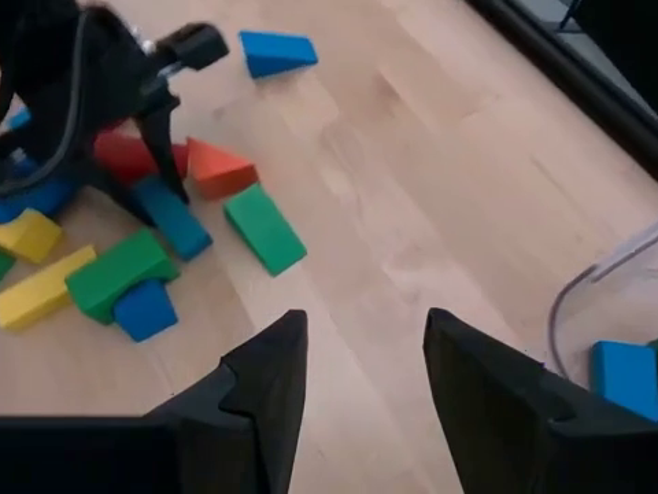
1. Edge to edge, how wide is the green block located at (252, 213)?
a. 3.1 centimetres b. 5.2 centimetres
a.
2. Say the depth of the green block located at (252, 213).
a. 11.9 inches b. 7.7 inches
a.
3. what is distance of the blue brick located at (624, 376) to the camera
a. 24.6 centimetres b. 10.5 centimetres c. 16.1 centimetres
a.
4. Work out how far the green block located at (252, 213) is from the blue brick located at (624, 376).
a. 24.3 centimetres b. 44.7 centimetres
a.
